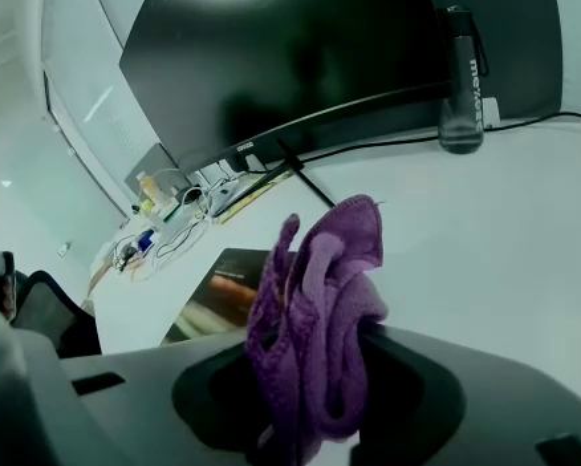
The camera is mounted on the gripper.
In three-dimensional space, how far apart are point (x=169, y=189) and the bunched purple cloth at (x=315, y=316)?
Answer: Point (x=169, y=189) and the bunched purple cloth at (x=315, y=316) are 41.7 inches apart.
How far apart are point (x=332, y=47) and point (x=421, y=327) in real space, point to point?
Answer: The distance from point (x=332, y=47) to point (x=421, y=327) is 11.0 inches.
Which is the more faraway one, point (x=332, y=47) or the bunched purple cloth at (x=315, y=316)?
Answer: Comparing how far point (x=332, y=47) and the bunched purple cloth at (x=315, y=316) are from the camera, the farther is point (x=332, y=47).
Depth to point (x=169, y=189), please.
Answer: Point (x=169, y=189) lies at roughly 36.2 inches from the camera.
